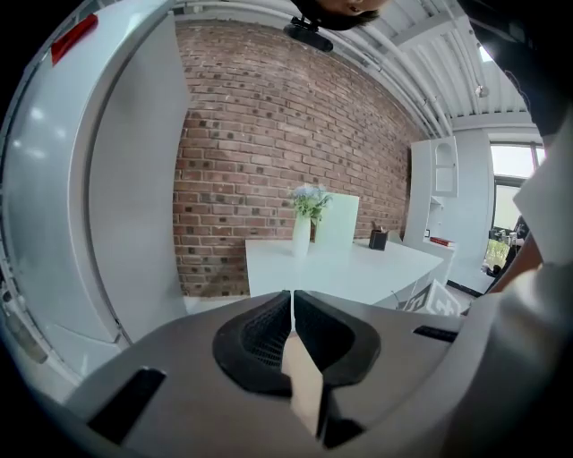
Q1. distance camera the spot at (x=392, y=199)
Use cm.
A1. 123.3 cm

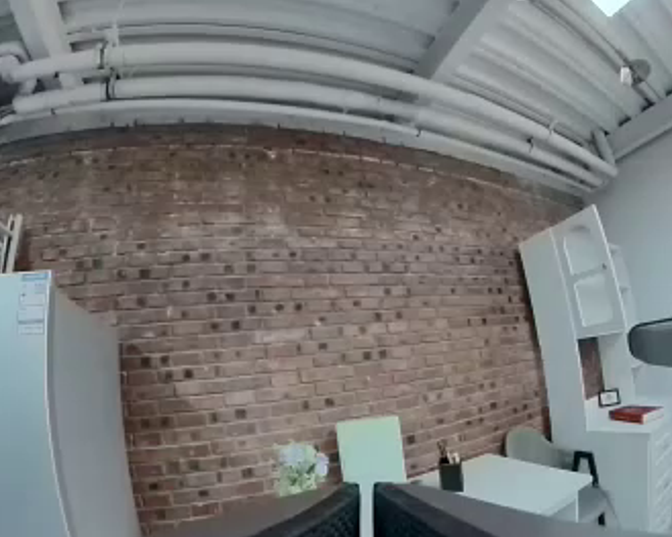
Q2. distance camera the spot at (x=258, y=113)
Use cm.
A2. 155.0 cm

